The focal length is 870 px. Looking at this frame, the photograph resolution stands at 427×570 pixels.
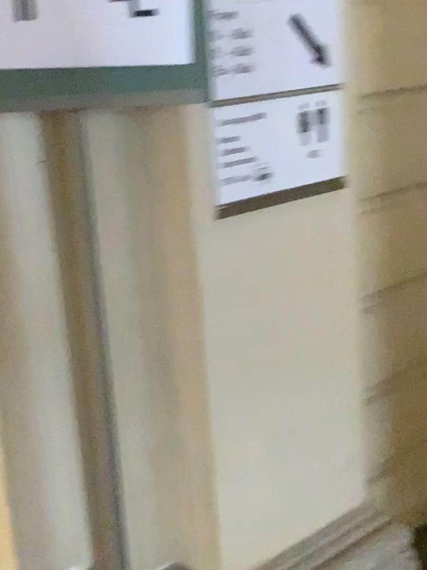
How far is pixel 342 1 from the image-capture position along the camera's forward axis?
207 centimetres

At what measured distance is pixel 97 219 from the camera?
189 centimetres

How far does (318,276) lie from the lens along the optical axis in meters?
2.12

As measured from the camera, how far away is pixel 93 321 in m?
1.82

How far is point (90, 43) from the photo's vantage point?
150 cm

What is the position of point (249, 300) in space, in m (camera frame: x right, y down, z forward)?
(0.08, 0.04, 1.97)

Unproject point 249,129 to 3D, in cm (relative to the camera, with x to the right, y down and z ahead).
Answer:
(8, -34, 189)

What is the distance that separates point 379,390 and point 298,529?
1.87 ft

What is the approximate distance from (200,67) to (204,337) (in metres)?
0.61

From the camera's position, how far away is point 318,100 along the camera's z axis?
2022 mm

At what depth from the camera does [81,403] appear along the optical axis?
205cm

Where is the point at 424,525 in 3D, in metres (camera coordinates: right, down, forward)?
(0.69, 0.79, 2.87)

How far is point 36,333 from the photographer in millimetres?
1978

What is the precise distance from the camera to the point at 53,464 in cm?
207
